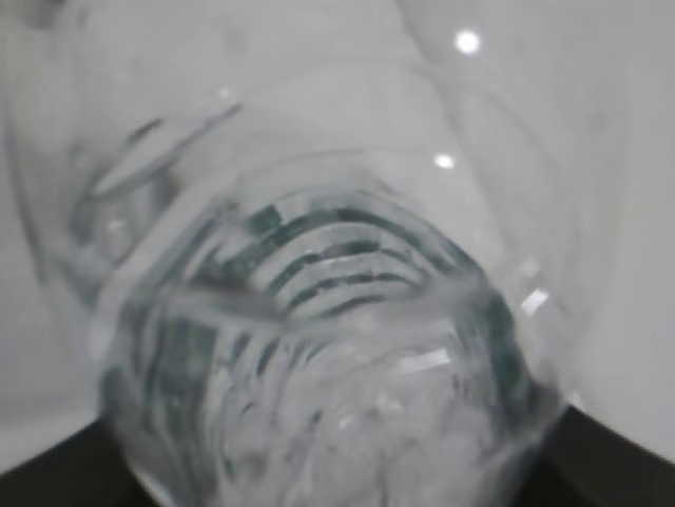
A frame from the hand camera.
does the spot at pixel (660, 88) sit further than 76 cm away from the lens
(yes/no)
no
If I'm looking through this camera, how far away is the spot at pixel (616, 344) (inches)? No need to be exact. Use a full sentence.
Along the camera's viewing axis, the spot at pixel (616, 344) is 16 in out.
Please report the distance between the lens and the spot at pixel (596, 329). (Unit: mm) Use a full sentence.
The spot at pixel (596, 329) lies at roughly 407 mm from the camera.
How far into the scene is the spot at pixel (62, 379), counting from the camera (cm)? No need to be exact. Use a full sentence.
Measured from the camera, the spot at pixel (62, 379) is 22 cm away.
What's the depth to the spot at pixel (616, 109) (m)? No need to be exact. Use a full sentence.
The spot at pixel (616, 109) lies at roughly 0.37 m from the camera.
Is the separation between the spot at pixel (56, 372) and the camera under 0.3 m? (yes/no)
yes
